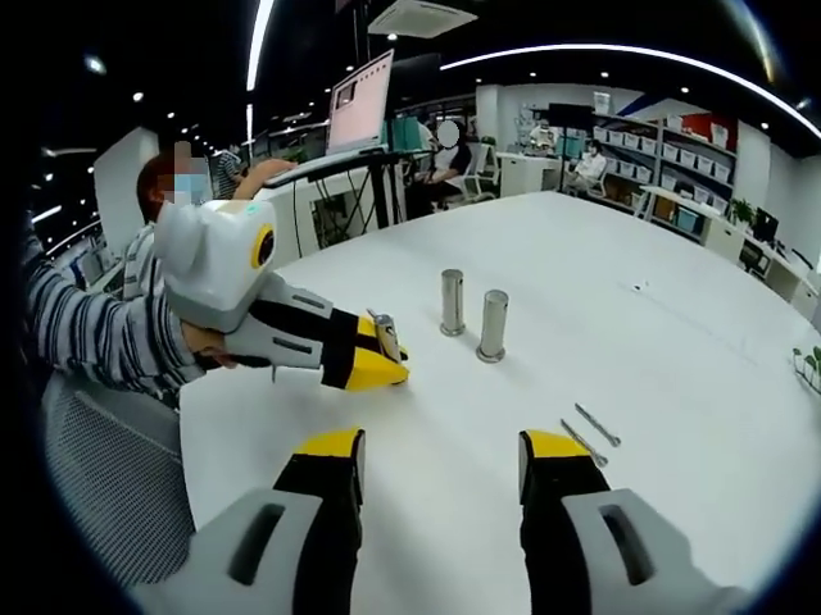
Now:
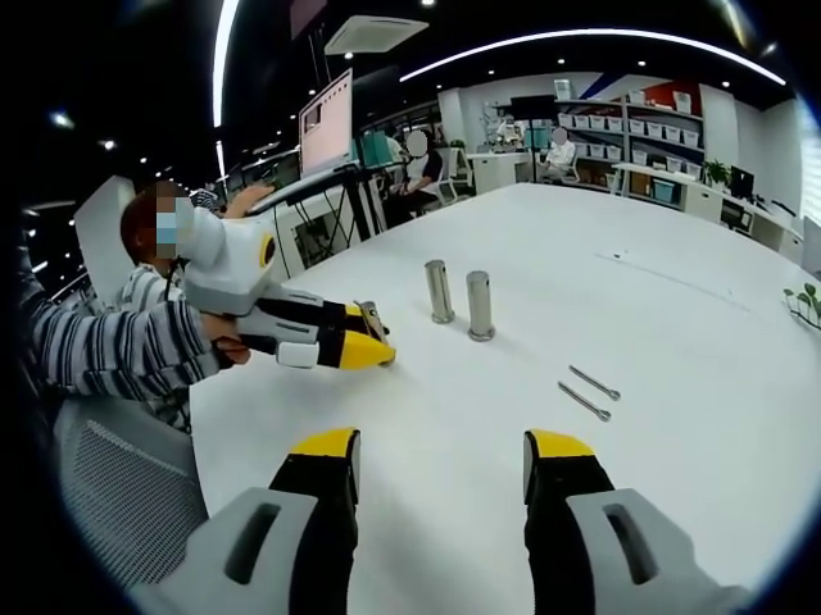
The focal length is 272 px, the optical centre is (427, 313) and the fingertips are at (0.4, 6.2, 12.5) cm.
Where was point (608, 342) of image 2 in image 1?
[617, 382]
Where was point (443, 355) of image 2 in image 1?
[451, 373]
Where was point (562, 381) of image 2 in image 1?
[565, 419]
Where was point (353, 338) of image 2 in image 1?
[363, 360]
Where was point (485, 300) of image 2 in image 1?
[500, 322]
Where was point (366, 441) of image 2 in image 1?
[370, 444]
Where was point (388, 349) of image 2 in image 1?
[401, 371]
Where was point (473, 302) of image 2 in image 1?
[487, 322]
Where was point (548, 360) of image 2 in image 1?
[554, 393]
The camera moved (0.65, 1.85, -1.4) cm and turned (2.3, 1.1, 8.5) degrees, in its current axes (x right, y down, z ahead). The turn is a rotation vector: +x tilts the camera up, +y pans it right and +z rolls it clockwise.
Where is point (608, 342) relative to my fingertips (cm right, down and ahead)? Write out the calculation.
In image 1: (617, 382)
Lens distortion: too large to triangulate
Estimated depth ≈ 21.6 cm
Right of the camera ≈ 17.2 cm
Down from the camera ≈ 2.8 cm
Offset = (right, down, depth) - fingertips = (17.2, 2.8, 21.6) - (0.4, 6.2, 12.5) = (16.8, -3.4, 9.1) cm
Would the fingertips close on that exact spot? no
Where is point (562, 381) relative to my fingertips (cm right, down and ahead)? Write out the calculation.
In image 1: (565, 419)
Lens distortion: too large to triangulate
Estimated depth ≈ 19.5 cm
Right of the camera ≈ 10.8 cm
Down from the camera ≈ 5.4 cm
Offset = (right, down, depth) - fingertips = (10.8, 5.4, 19.5) - (0.4, 6.2, 12.5) = (10.4, -0.8, 7.0) cm
Would the fingertips close on that exact spot? no
